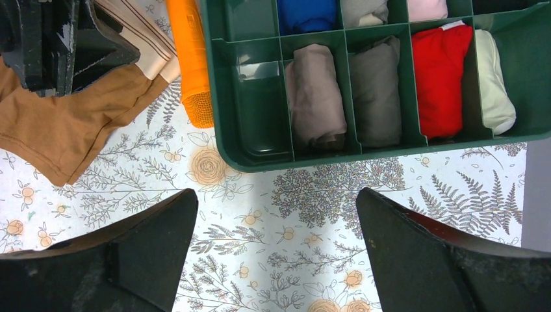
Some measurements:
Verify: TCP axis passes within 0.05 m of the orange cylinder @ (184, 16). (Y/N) N
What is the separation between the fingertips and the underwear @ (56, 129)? I'd put it at 306 mm.
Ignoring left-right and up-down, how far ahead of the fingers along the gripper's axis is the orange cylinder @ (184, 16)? Still 214 mm.
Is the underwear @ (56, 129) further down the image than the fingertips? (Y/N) N.
